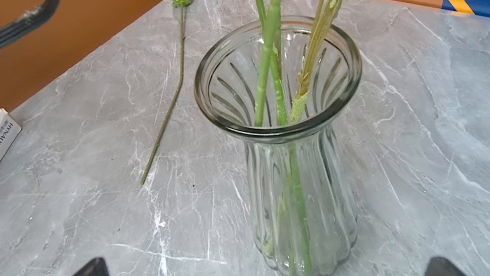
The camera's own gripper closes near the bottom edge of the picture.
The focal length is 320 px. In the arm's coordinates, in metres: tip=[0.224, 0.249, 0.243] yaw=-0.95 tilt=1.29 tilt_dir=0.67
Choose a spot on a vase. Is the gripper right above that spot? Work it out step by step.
Vase: pixel (301, 196)
Going straight down, the gripper lands: below the picture
Error right in the picture ≈ 0.008 m
Error up in the picture ≈ 0.080 m
Picture right, in the arm's axes = (cos(yaw), sin(yaw)) = (cos(-0.95), sin(-0.95)) = (0.582, -0.813)
Picture up, in the arm's axes = (-sin(yaw), cos(yaw)) = (0.813, 0.582)
Move = error right × picture right + error up × picture up = 0.008 × (0.582, -0.813) + 0.080 × (0.813, 0.582) = (0.070, 0.040) m
New position = tip + move = (0.224, 0.249) + (0.070, 0.040) = (0.294, 0.289) m
Distance to move = √(0.070² + 0.040²) = 0.081 m
Lined up (within 0.02 m)? 0.081 ≥ 0.02, so no
